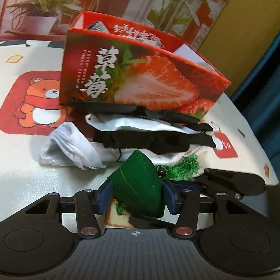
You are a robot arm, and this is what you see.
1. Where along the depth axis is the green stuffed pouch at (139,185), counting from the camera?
Looks like 146 millimetres.
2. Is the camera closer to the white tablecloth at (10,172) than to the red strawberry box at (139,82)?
yes
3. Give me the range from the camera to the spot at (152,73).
I'd say 236 millimetres.
